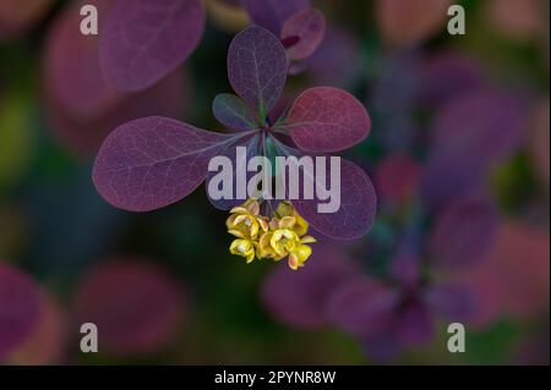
Is point (320,143) out past 100 millimetres from the camera? True or false?
true
Say the depth of the leaf cluster rosette at pixel (255,126). Reply in plain English.
Roughly 223 millimetres.
Checking: how far is the purple leaf at pixel (154,163) from my camera right now? Reply in plain English.
218 millimetres.
What depth would a depth sensor at the camera report for point (131,144)? Reply in plain English.
Maybe 217 millimetres.
From the camera, how far is point (169,142)? Reply in plain English.
Looks like 219 millimetres.
Tell me how far it is between the purple leaf at pixel (154,163) and the leaf cluster rosette at pixel (255,126). Reply in plain English.
Somewhere around 22 millimetres.
distance from point (169,142) to point (320,143)? Reply in plain English.
Straight line: 31 millimetres.
Estimate how far from the lens point (123,143) is. Reply in plain English.
Roughly 217 millimetres from the viewpoint.
